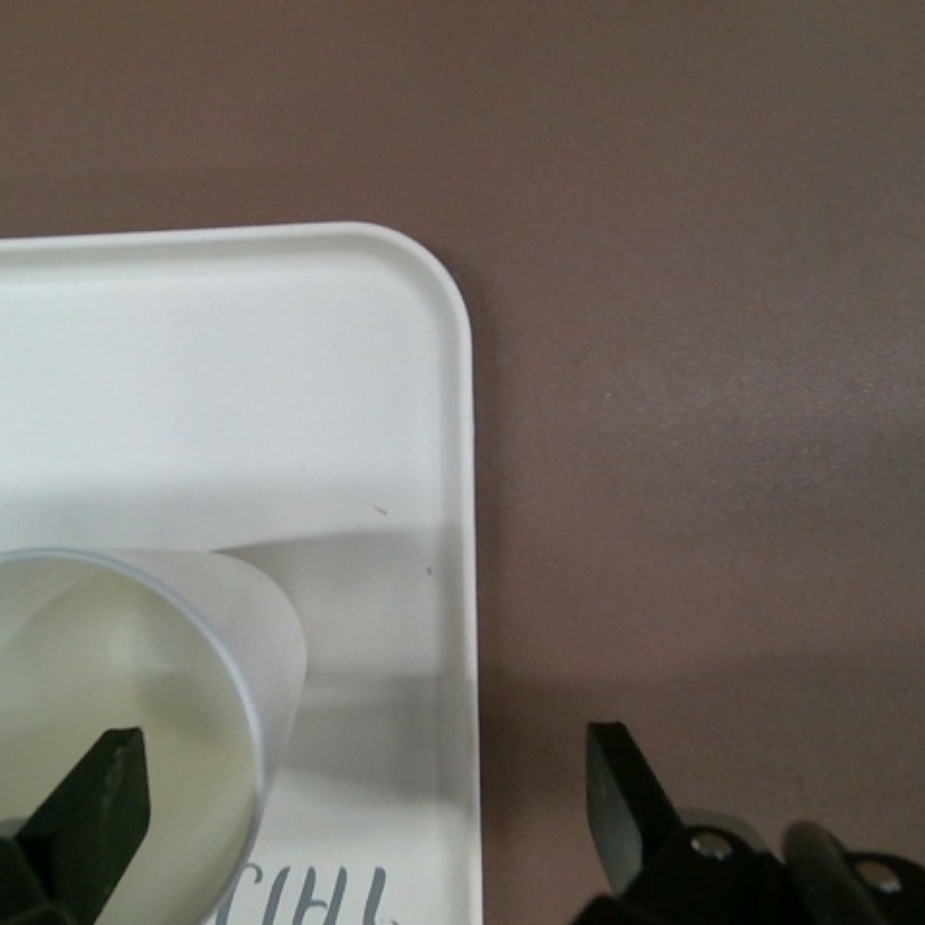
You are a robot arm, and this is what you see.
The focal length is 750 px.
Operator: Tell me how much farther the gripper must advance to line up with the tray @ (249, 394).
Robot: around 5.6 centimetres
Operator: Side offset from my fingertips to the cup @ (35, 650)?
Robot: left: 8.2 centimetres
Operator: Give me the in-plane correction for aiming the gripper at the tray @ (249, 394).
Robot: left: 3.5 centimetres / up: 7.4 centimetres
